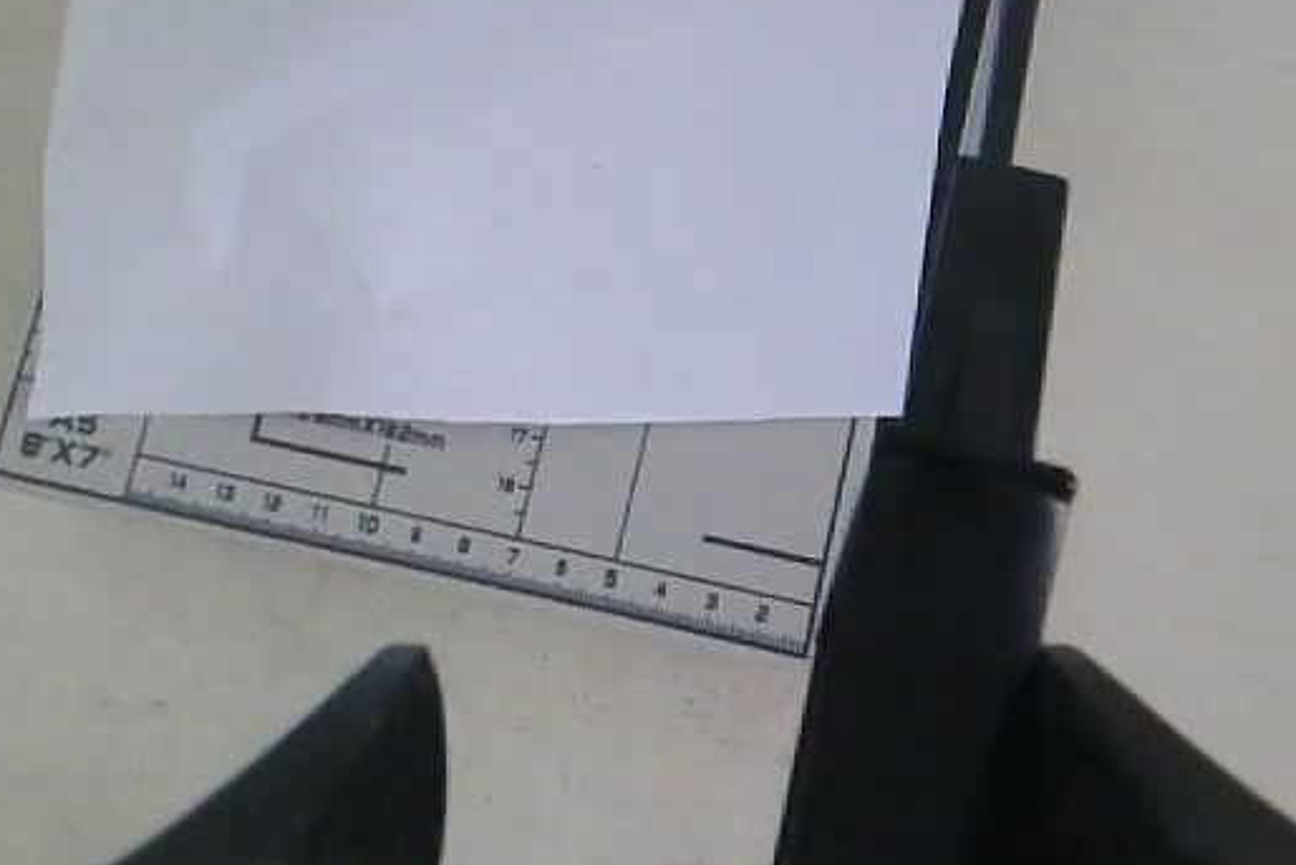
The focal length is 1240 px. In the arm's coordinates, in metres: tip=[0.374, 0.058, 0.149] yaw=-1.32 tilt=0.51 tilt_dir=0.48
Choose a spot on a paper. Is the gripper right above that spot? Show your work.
Paper: at (450, 167)
Where the gripper would land: (793, 656)
Offset right in the image ≈ -0.071 m
Offset up in the image ≈ 0.097 m
Image right, in the arm's axes = (cos(yaw), sin(yaw)) = (cos(-1.32), sin(-1.32)) = (0.248, -0.969)
Image up, in the arm's axes = (-sin(yaw), cos(yaw)) = (0.969, 0.248)
Move = offset right × image right + offset up × image up = -0.071 × (0.248, -0.969) + 0.097 × (0.969, 0.248) = (0.076, 0.093) m
Goal = tip + move = (0.374, 0.058) + (0.076, 0.093) = (0.450, 0.151) m
Length of the move = √(0.076² + 0.093²) = 0.120 m
Lined up (within 0.02 m)? 0.120 ≥ 0.02, so no
